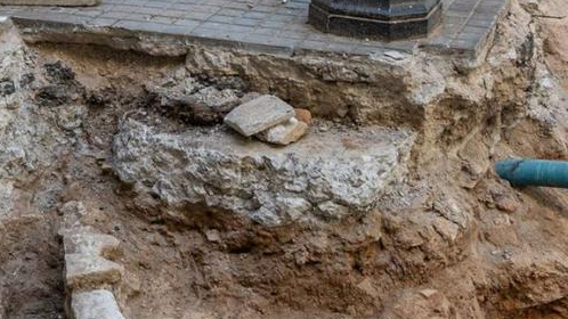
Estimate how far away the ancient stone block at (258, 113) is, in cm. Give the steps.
Edges: (229, 129), (282, 100)
Actual span ≈ 22.4 cm
Apparent span = √((282 − 229)² + (129 − 100)²) = 60 px
Focal length ≈ 1550 px
Depth = focal length × actual span / apparent span = 1550 × 22.4 / 60 = 578.7 cm
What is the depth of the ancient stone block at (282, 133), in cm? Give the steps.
Edges: (266, 144), (306, 122)
Actual span ≈ 16.4 cm
Apparent span = √((306 − 266)² + (144 − 122)²) = 46 px
Depth = focal length × actual span / apparent span = 1550 × 16.4 / 46 = 552.6 cm
